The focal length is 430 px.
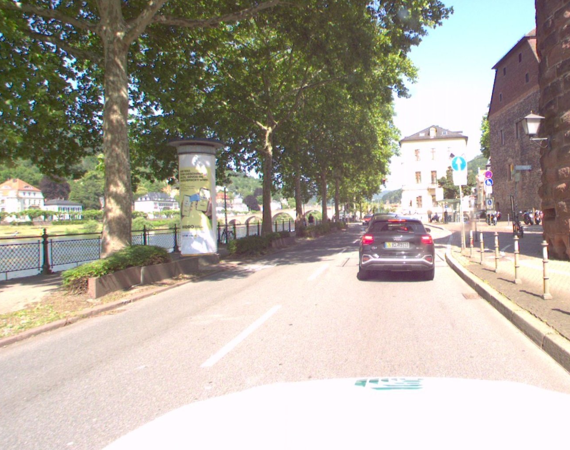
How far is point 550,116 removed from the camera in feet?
31.9

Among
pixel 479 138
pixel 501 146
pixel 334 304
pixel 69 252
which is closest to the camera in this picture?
pixel 334 304

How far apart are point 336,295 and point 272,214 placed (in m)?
16.8

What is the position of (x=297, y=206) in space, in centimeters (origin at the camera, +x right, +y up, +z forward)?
(125, 140, 3284)

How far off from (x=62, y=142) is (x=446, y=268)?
46.1 ft

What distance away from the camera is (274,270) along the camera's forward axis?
13.0 metres

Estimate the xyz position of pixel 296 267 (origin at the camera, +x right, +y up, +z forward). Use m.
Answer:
(0.46, -1.27, 13.24)

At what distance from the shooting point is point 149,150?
23040mm

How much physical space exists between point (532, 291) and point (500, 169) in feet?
169

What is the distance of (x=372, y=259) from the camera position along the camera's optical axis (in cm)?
938

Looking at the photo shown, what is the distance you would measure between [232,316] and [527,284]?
519 cm

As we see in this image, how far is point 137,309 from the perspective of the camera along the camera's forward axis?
29.5 ft

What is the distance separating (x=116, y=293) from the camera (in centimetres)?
1006

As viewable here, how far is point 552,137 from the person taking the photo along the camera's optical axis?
31.8ft

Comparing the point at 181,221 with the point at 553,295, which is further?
the point at 181,221

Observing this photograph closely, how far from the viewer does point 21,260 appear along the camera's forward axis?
1371cm

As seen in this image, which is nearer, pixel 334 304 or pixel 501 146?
pixel 334 304

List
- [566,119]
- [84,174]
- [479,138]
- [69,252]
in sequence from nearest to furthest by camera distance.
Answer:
1. [566,119]
2. [69,252]
3. [84,174]
4. [479,138]

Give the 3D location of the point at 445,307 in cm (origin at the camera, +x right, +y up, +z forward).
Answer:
(268, -136, 671)

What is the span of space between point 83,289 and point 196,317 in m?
3.43

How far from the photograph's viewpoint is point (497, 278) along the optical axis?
8.24 meters

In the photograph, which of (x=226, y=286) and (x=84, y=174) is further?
(x=84, y=174)

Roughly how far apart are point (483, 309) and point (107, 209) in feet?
30.4
